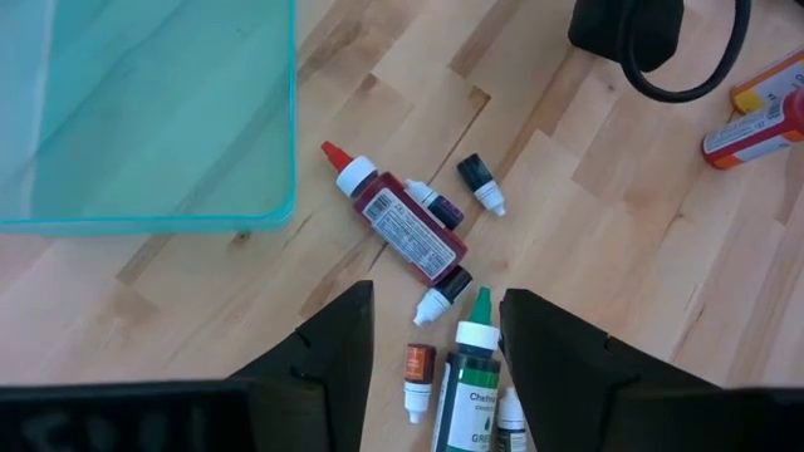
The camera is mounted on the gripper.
* **the green bottle at (467, 399) left-right relation to gripper:** Right.
* **claw tip to the translucent teal tray at (148, 82) distance:** 0.291 m.
* **the red bottle at (429, 245) from gripper fingertips:** 0.149 m.
* **range to the green bottle at (467, 399):** 0.243 m.
